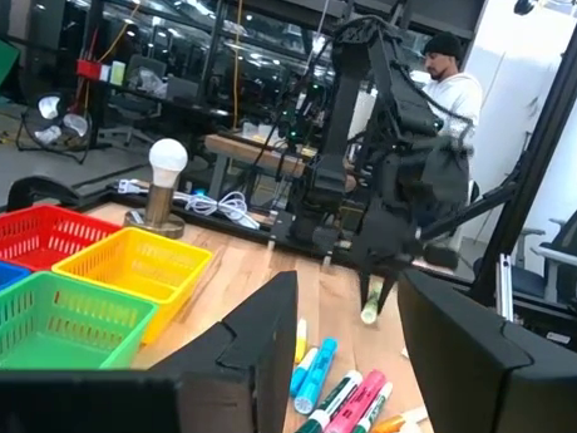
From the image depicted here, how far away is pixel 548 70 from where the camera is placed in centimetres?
352.1

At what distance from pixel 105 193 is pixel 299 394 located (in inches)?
21.78

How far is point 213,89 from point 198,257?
373.6cm

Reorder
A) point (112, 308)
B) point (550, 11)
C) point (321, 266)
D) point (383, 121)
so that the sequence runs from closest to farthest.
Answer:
point (112, 308) < point (383, 121) < point (321, 266) < point (550, 11)

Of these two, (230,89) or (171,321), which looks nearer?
(171,321)

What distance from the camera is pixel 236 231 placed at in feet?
2.535

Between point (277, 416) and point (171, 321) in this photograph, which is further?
point (171, 321)

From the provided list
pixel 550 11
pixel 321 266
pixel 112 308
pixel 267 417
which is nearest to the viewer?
pixel 267 417

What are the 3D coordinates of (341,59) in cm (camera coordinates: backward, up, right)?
(-67.7, 26.3, 9.0)

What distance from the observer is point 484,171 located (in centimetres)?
386.6

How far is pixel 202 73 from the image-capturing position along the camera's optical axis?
3918 mm

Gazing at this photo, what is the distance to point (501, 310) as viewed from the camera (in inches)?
26.61

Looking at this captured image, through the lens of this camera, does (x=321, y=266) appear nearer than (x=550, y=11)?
Yes

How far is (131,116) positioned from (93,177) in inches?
31.56

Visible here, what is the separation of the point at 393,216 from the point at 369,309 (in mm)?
140

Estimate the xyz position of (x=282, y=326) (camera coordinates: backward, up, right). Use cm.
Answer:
(-7.9, -2.1, -0.1)

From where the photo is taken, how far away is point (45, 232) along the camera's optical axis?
0.537 m

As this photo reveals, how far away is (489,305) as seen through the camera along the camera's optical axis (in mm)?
735

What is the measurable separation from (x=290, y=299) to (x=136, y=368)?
1.114ft

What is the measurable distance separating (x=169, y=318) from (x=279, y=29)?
3.993 meters

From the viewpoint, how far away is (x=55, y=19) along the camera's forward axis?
13.042ft

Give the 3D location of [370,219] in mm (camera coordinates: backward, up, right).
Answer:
(-483, -3, 99)

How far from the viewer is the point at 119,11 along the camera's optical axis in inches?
152.61
